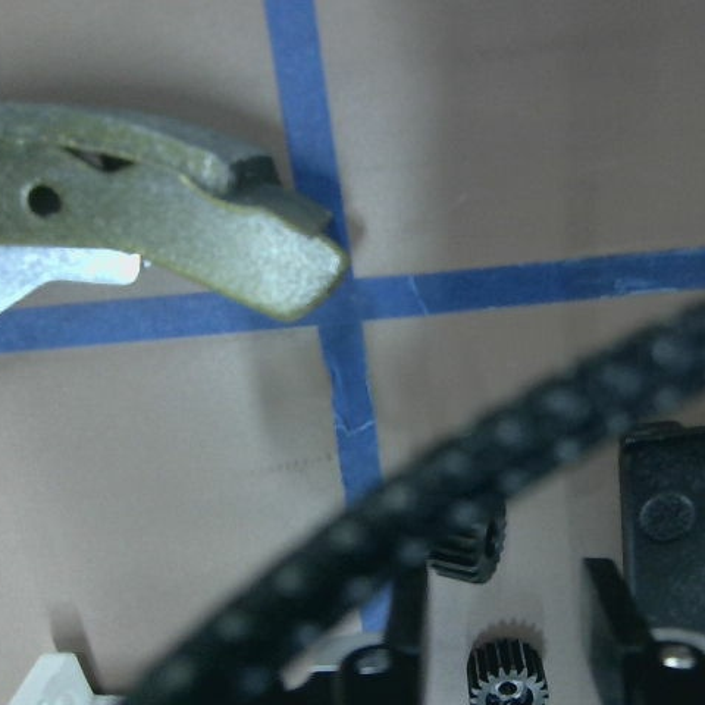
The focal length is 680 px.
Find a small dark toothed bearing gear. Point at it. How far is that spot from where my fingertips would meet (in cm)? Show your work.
Where the fingertips would meet: pixel (504, 599), depth ~ 16.0 cm
Small dark toothed bearing gear: pixel (504, 669), depth ~ 18.4 cm
Ahead = object depth - fingertip depth = 18.4 - 16.0 = 2.4 cm
Right of the fingertips ~ 0.2 cm
Down from the fingertips ~ 2.7 cm
Distance = sqrt(ahead**2 + right**2 + down**2) = sqrt(2.4**2 + 0.2**2 + 2.7**2) = 3.6 cm
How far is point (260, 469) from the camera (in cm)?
17.0
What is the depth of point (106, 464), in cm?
16.7
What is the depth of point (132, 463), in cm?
16.7
